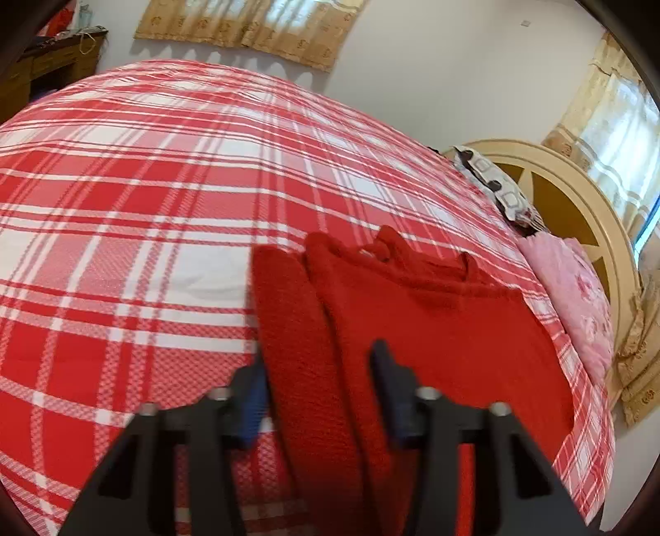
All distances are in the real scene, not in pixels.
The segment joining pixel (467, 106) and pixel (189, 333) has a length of 2.188 m.
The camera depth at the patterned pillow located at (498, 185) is 0.882 m.
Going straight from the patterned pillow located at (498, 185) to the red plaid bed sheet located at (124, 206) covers 1.265 m.
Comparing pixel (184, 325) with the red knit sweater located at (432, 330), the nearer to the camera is pixel (184, 325).
